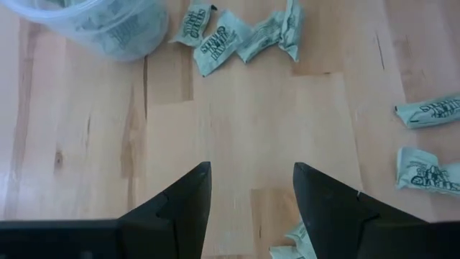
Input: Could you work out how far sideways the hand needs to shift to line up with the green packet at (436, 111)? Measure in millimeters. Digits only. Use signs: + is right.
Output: 144
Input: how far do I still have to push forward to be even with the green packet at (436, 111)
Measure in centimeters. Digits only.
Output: 7.3
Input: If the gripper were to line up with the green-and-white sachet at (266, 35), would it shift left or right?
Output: right
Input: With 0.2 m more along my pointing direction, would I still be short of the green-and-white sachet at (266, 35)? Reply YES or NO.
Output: NO
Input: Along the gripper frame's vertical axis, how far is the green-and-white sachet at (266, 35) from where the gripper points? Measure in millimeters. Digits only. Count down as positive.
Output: -66
